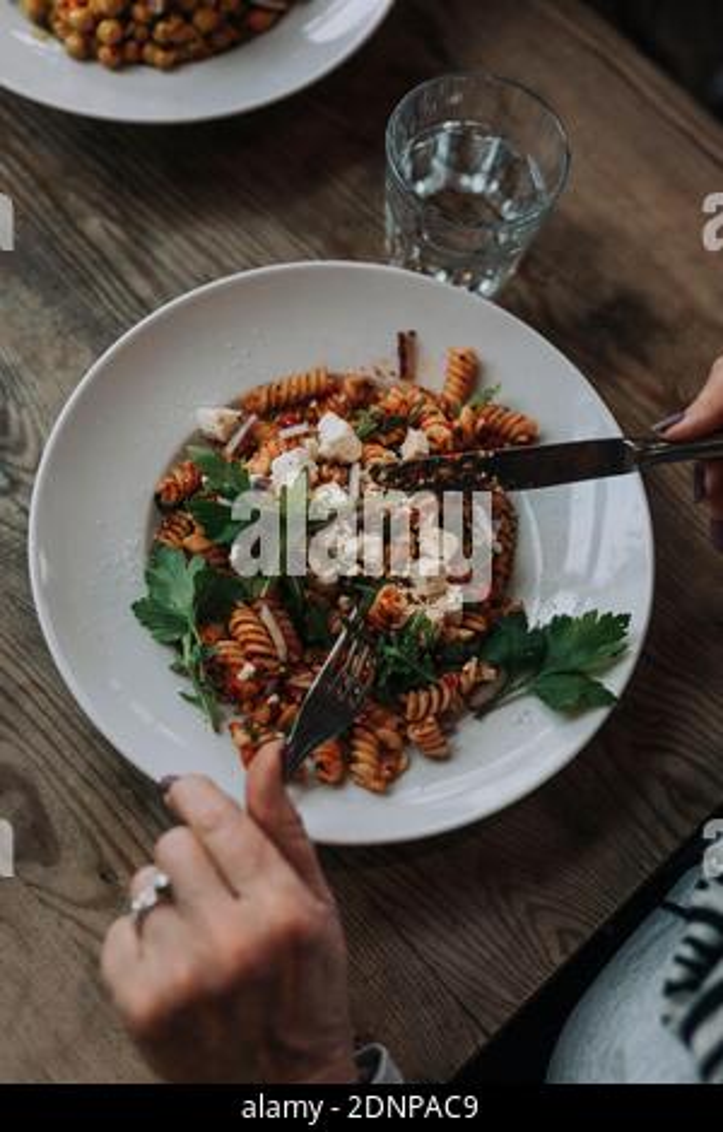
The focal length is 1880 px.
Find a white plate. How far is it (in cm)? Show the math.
Pixel: (261, 350)
Edges: (49, 451), (647, 615)
Apparent span = √((647 − 49)² + (615 − 451)²) = 620 px
Actual span ≈ 25.5 cm
Depth = focal length × actual span / apparent span = 1880 × 25.5 / 620 = 77.3 cm
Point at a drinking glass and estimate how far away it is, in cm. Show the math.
Pixel: (471, 179)
Edges: (447, 280), (495, 78)
Apparent span = √((495 − 447)² + (280 − 78)²) = 208 px
Actual span ≈ 9.6 cm
Depth = focal length × actual span / apparent span = 1880 × 9.6 / 208 = 86.8 cm
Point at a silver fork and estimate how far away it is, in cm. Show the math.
Pixel: (333, 697)
Edges: (287, 776), (362, 617)
Apparent span = √((362 − 287)² + (776 − 617)²) = 176 px
Actual span ≈ 6.8 cm
Depth = focal length × actual span / apparent span = 1880 × 6.8 / 176 = 72.6 cm
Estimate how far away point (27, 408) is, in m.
0.823
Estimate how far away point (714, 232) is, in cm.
88.7
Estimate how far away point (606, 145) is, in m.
0.906
